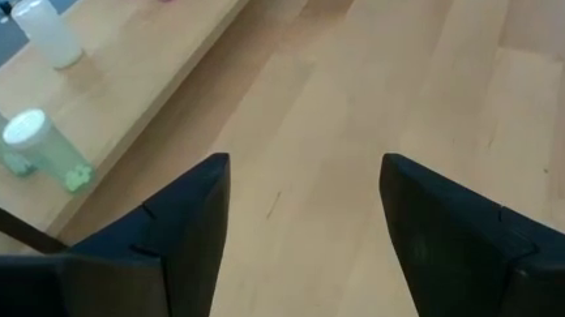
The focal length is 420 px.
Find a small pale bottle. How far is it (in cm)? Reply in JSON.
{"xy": [31, 135], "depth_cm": 24.9}
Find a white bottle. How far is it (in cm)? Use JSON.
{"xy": [34, 15], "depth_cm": 36.0}
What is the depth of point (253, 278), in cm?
27.0
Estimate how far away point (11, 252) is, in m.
0.317
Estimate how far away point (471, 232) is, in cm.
6.6
